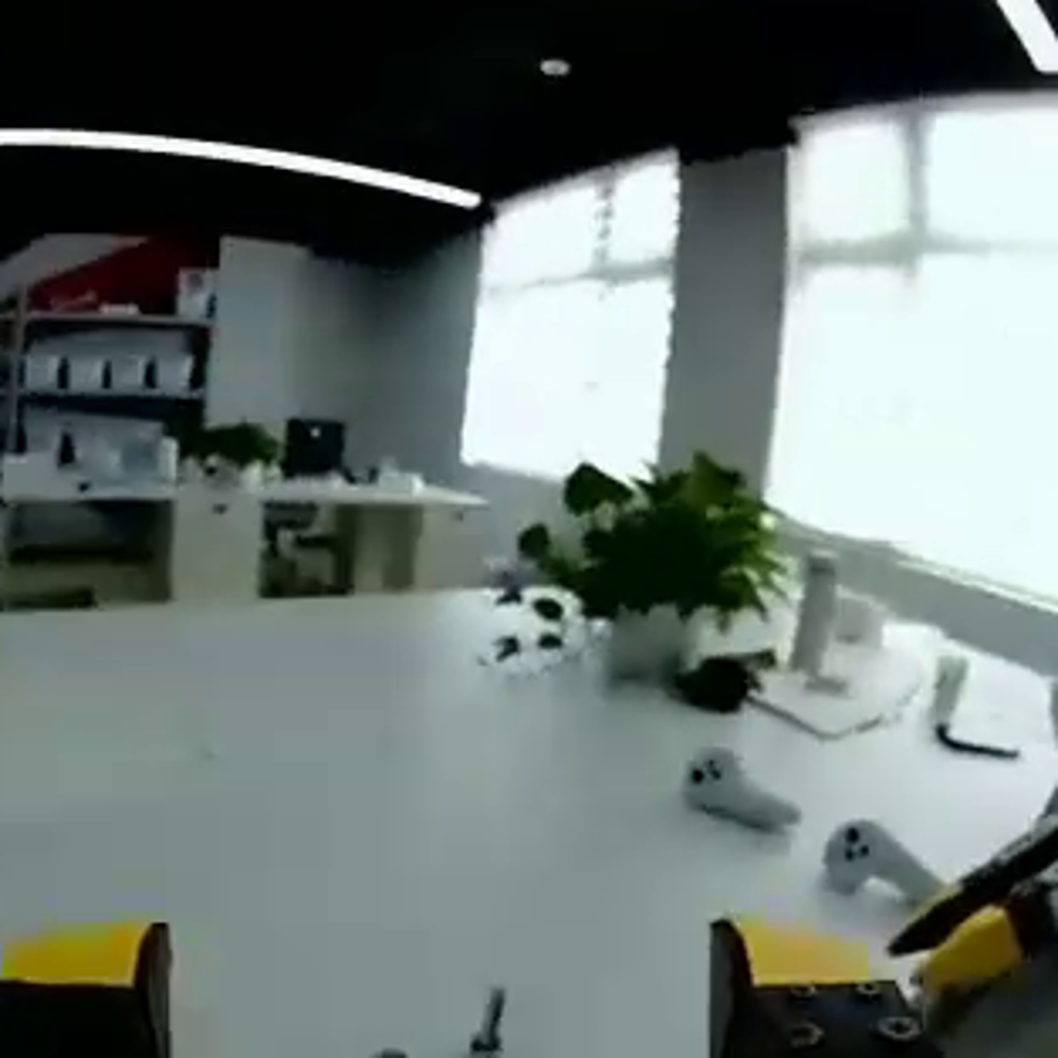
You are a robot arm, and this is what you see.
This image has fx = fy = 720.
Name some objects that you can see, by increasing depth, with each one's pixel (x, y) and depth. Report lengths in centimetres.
1. white VR controller: [856, 853]; 54.2 cm
2. white VR controller: [714, 782]; 68.2 cm
3. green potted plant: [660, 556]; 102.2 cm
4. green potted plant: [245, 451]; 343.0 cm
5. computer monitor: [312, 447]; 393.7 cm
6. office chair: [299, 559]; 477.7 cm
7. shelving unit: [180, 414]; 508.8 cm

